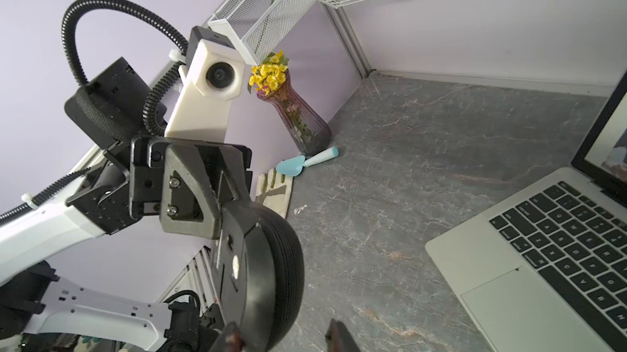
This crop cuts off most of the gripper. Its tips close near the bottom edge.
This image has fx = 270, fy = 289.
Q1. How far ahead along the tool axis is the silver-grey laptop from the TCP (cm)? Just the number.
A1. 18.6

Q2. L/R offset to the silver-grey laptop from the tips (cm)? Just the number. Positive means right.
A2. 32.0

